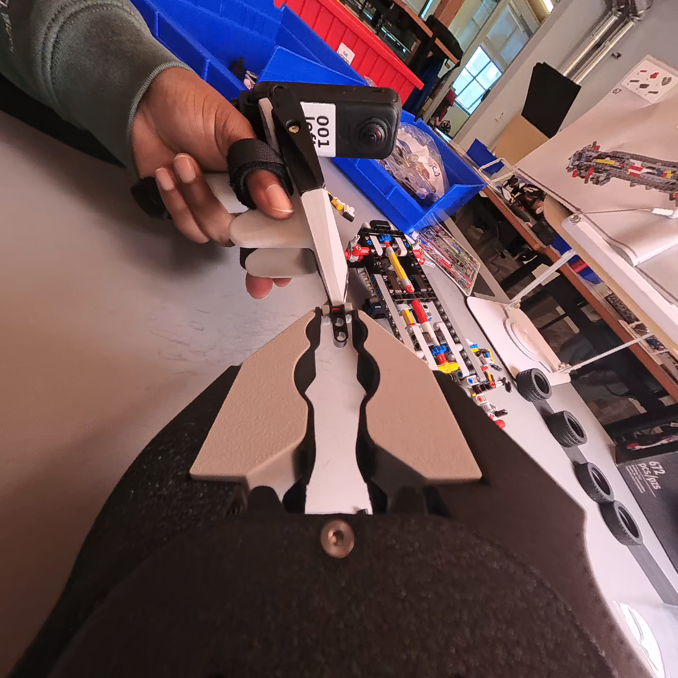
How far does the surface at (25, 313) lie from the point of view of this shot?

Around 14.4 cm.

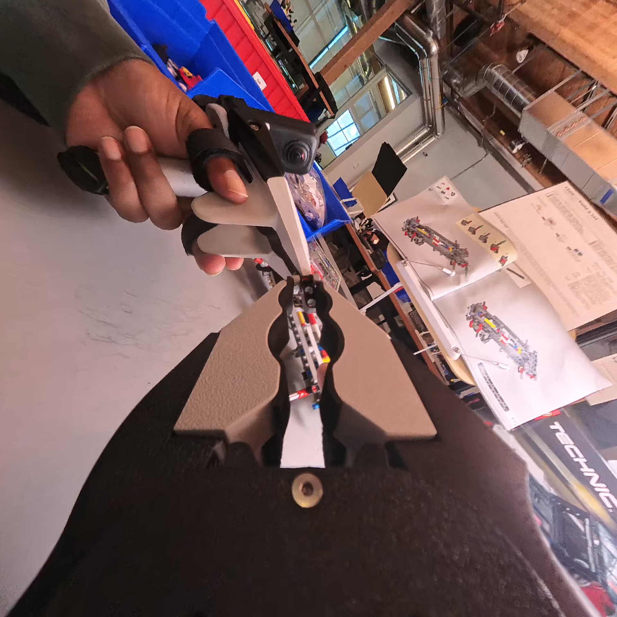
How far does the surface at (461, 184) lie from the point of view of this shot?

Around 421.4 cm.

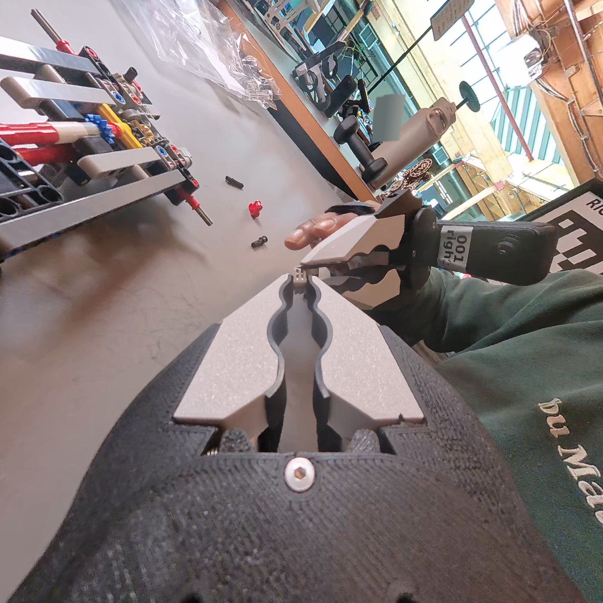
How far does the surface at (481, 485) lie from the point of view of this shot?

Around 5.2 cm.

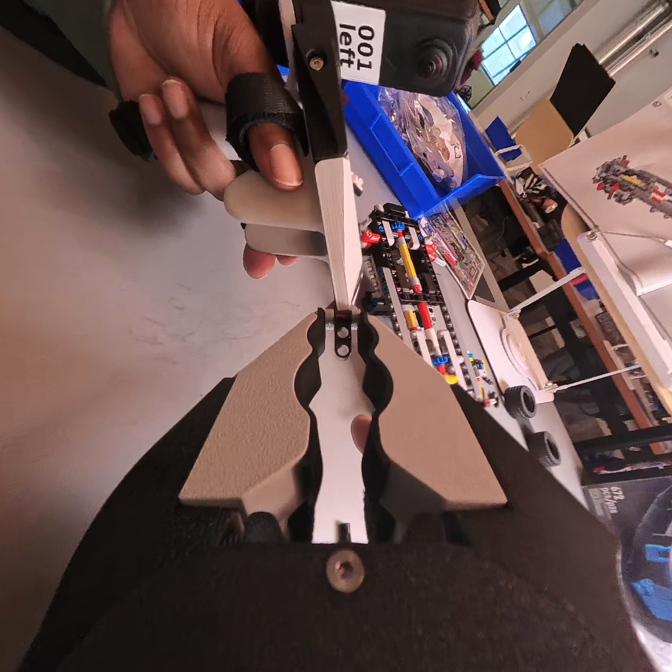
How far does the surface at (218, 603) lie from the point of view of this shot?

Around 4.5 cm.

